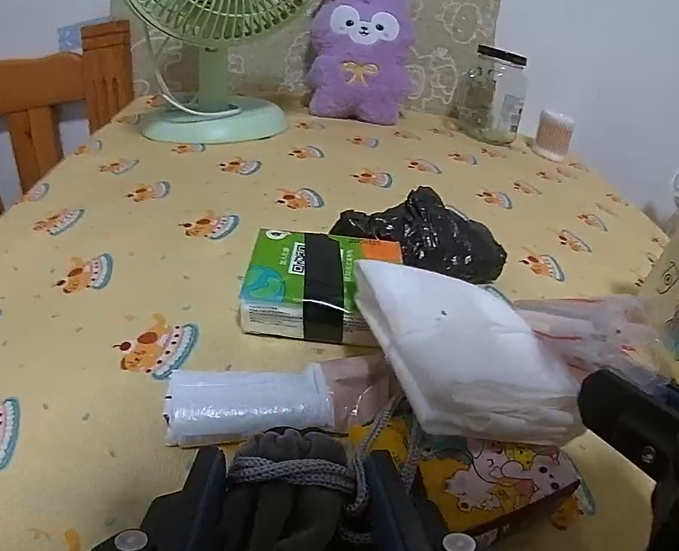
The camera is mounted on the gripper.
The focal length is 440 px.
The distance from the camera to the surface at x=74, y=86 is 0.545 metres.
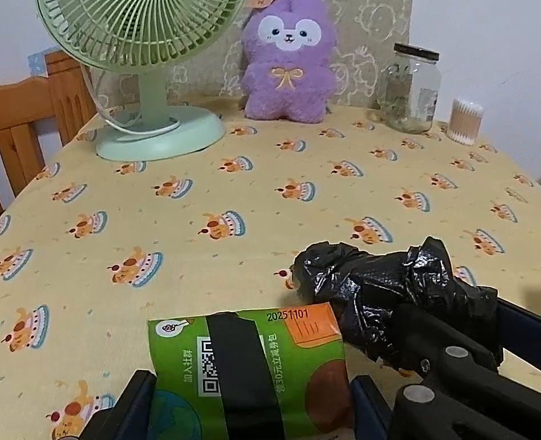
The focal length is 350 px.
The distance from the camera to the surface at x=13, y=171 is 0.579 metres.
